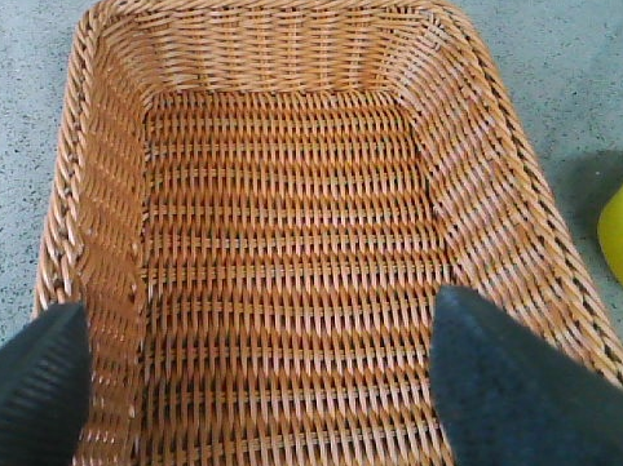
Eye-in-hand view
* **farther target (the surface at 179,54, the surface at 84,213):** the surface at 179,54
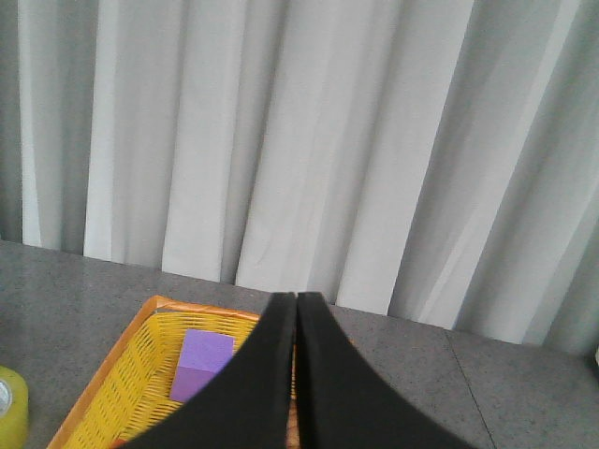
* **farther target (the surface at 61,220, the purple block @ 201,363):** the surface at 61,220
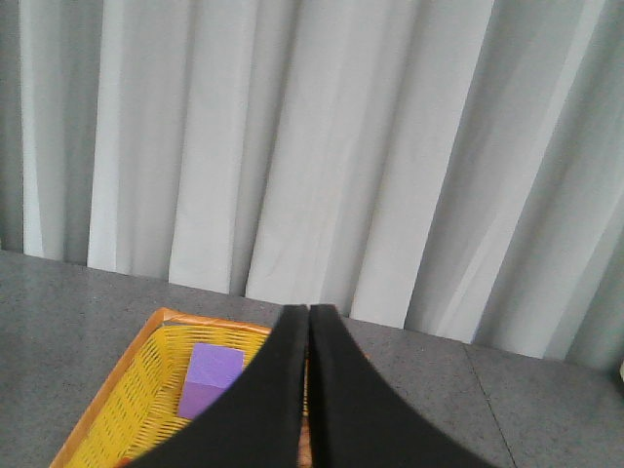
* **farther target (the purple block @ 210,378, the surface at 441,100):** the surface at 441,100
